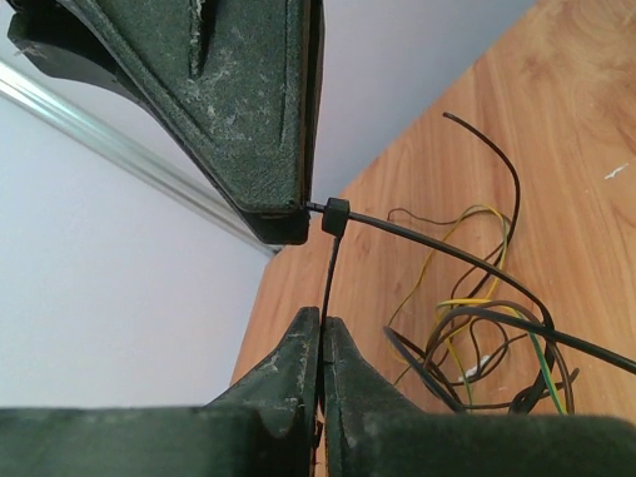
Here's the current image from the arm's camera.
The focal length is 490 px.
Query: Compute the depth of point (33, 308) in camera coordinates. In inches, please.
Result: I'd say 22.9 inches.
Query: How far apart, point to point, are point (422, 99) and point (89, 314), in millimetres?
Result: I'd say 511 millimetres.
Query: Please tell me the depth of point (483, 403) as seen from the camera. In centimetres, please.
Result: That's 27.2 centimetres.
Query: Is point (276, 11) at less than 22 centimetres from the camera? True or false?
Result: True
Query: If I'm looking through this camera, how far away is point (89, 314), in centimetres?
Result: 61.8 centimetres, roughly.
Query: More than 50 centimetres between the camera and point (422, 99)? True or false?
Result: True
